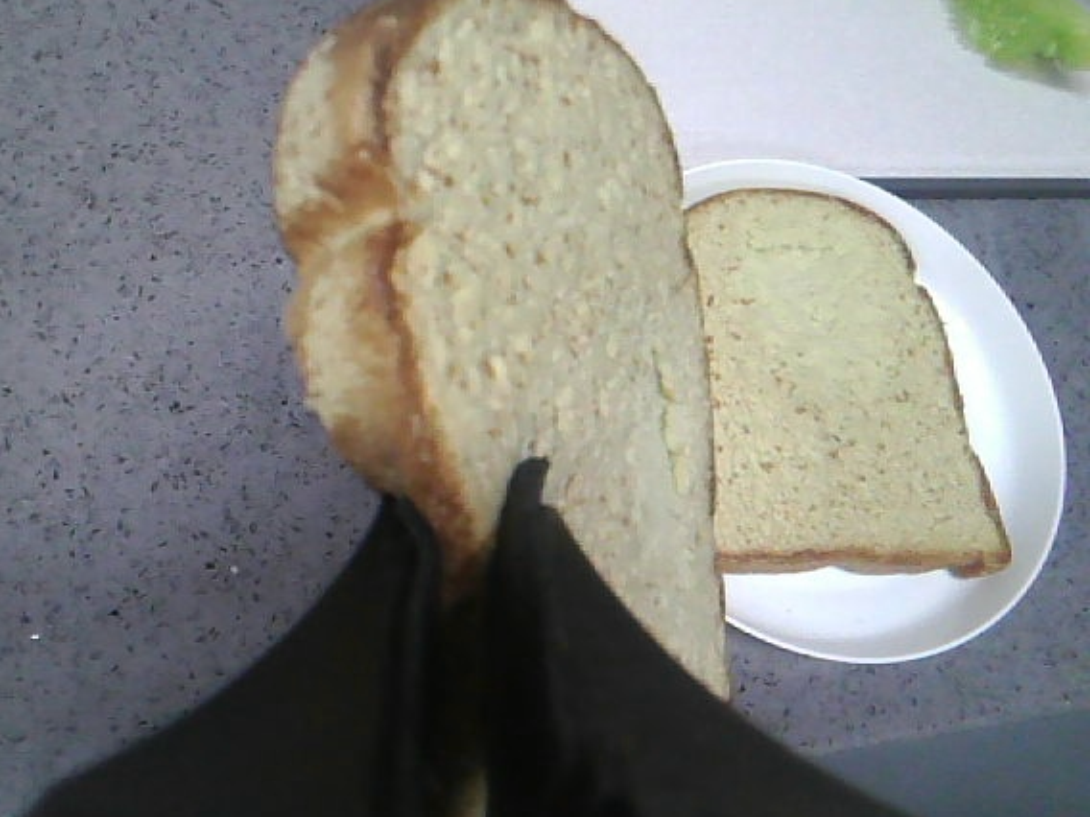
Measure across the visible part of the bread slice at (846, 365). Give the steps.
Actual size ≈ 13.5 cm
Opposite edges: (831, 197), (865, 570)
Size in the image = sqrt((865 - 831)^2 + (570 - 197)^2) = 375 px
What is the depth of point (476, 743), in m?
0.110
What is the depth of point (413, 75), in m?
0.111
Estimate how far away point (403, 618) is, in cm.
8.8
